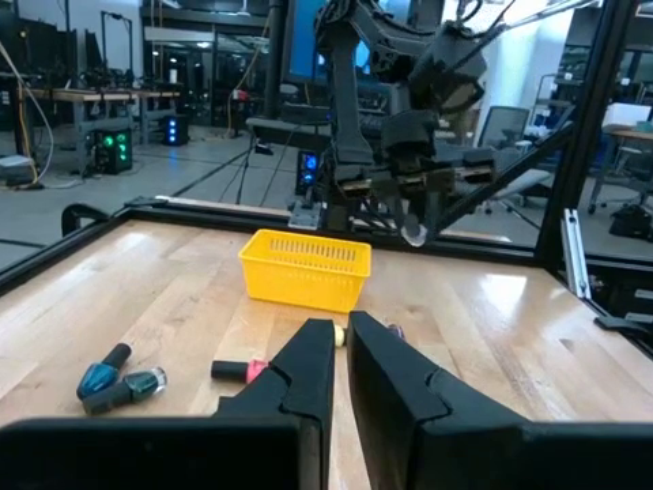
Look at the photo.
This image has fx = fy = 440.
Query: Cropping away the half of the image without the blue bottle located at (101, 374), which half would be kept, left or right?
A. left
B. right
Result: A
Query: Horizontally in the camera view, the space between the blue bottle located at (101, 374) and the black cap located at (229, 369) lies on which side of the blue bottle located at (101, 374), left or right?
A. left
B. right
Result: B
